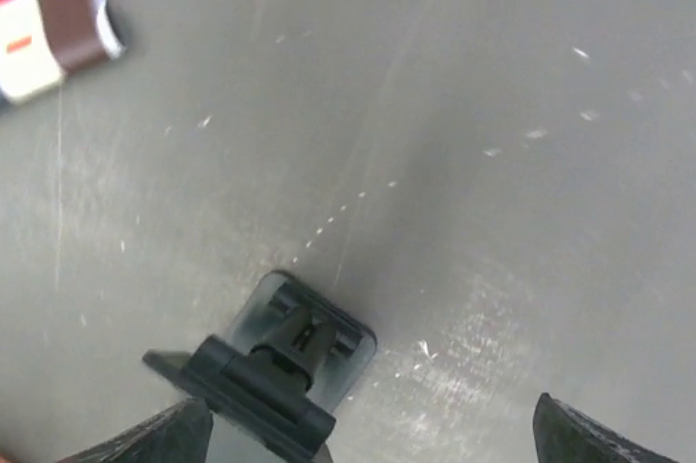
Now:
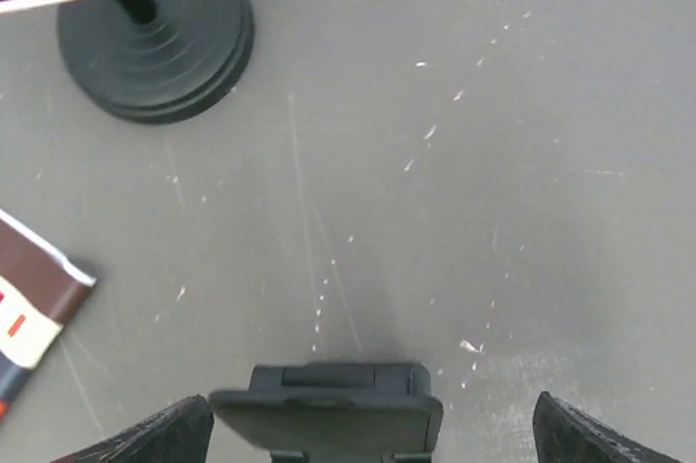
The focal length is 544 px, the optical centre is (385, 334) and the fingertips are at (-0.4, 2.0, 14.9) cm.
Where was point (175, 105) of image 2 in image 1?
out of view
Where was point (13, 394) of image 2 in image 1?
out of view
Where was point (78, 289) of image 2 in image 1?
[99, 50]
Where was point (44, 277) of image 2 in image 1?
[70, 8]
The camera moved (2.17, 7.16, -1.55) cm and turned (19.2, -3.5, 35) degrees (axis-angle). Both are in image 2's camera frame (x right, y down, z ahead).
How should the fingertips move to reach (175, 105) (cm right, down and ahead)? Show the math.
Match in image 1: out of view, so can't triangulate
Depth ≈ 30.1 cm
Right of the camera ≈ -11.8 cm
Down from the camera ≈ -12.8 cm
Offset = (right, down, depth) − fingertips = (-11.8, -12.8, 30.1) − (-0.4, 2.0, 14.9) = (-11.4, -14.8, 15.2) cm
If I closed now, would that point be between the fingertips? no
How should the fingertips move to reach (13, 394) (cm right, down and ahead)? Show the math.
Match in image 1: out of view, so can't triangulate
Depth ≈ 28.8 cm
Right of the camera ≈ -20.0 cm
Down from the camera ≈ 3.2 cm
Offset = (right, down, depth) − fingertips = (-20.0, 3.2, 28.8) − (-0.4, 2.0, 14.9) = (-19.6, 1.2, 13.9) cm
If I closed now, would that point be between the fingertips? no
